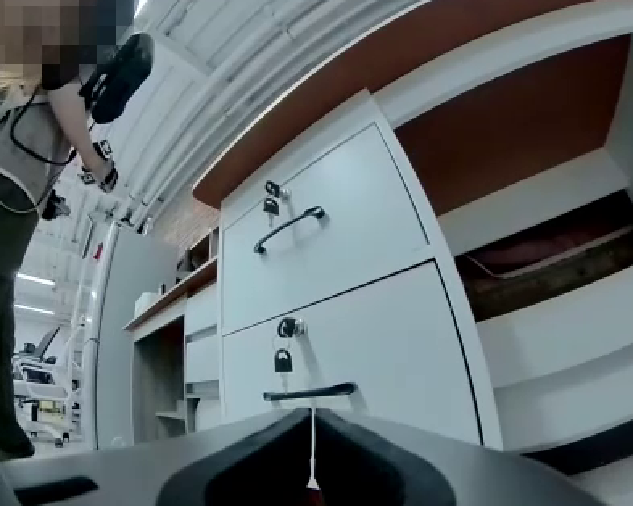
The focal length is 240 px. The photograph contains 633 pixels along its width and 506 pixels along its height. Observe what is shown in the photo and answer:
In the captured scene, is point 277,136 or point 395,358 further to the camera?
point 277,136

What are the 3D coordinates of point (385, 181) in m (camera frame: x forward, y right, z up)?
(0.244, 0.071, 0.074)

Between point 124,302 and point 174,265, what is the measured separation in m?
0.511

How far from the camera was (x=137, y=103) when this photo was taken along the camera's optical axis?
6.565 ft

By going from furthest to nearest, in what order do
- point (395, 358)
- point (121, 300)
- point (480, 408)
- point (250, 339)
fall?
point (121, 300) > point (250, 339) > point (395, 358) > point (480, 408)

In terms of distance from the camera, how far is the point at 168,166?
2293 millimetres

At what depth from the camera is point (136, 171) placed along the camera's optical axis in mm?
2675

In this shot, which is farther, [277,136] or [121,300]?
[121,300]

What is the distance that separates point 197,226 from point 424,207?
204.0 cm

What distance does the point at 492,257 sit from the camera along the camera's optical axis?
0.581 metres

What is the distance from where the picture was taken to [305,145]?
351 millimetres

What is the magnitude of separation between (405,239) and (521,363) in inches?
17.87

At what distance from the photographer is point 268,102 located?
6.319ft

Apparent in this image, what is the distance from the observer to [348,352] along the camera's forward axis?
0.207 meters

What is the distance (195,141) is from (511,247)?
256.8 centimetres

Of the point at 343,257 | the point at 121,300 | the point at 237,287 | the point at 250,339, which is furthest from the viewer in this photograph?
the point at 121,300

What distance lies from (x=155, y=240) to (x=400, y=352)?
78.74 inches

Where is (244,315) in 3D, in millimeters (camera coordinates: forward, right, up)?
(316, -100, -84)

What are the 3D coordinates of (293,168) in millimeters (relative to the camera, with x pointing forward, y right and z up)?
(349, -32, 124)

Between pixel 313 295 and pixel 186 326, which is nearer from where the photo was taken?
pixel 313 295

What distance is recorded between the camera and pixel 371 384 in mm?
184

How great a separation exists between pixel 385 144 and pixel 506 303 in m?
0.577

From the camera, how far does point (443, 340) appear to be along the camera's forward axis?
16.3cm
